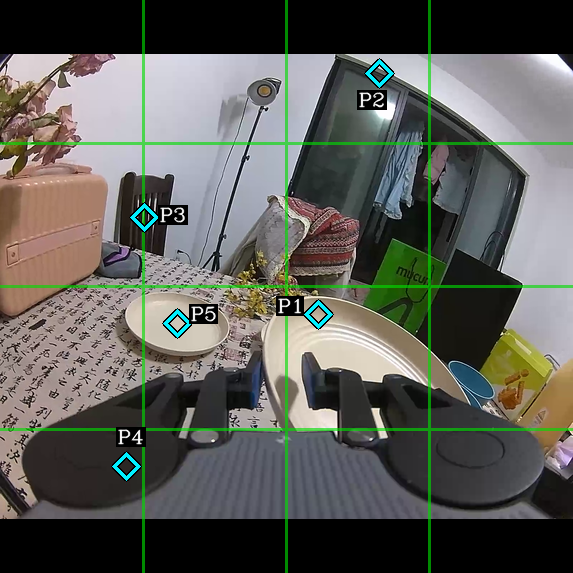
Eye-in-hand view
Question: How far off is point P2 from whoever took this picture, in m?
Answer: Approximately 1.65 m

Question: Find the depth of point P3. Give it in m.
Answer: Approximately 1.01 m

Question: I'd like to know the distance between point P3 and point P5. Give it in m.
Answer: Approximately 0.75 m

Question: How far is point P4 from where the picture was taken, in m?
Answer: Approximately 0.04 m

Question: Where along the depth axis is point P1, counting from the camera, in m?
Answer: Approximately 0.22 m

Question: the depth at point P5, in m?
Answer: Approximately 0.51 m

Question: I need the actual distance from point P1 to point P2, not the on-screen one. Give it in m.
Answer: Approximately 2.53 m

